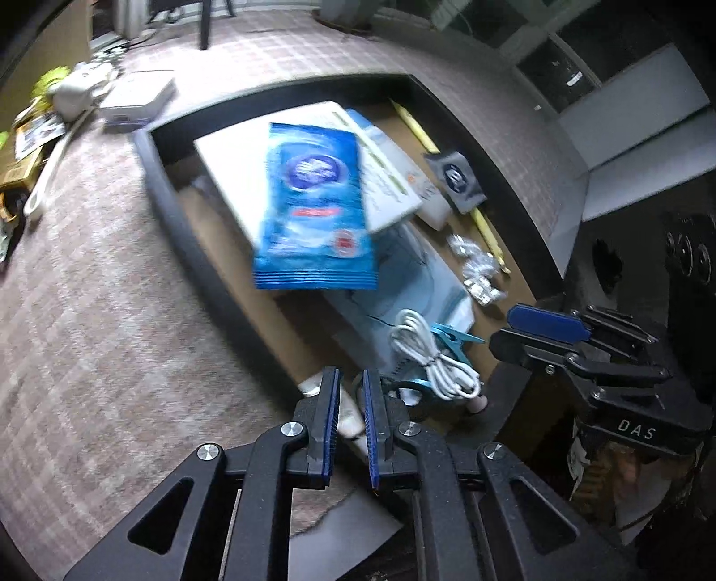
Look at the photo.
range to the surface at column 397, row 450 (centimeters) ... 7.2
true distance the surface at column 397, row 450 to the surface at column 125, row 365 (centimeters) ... 16.4
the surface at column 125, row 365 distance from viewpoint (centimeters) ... 12.5
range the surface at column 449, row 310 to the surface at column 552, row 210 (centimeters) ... 40.8
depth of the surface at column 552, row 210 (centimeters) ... 40.2
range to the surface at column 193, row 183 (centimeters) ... 16.5
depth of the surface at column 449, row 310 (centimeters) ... 21.4
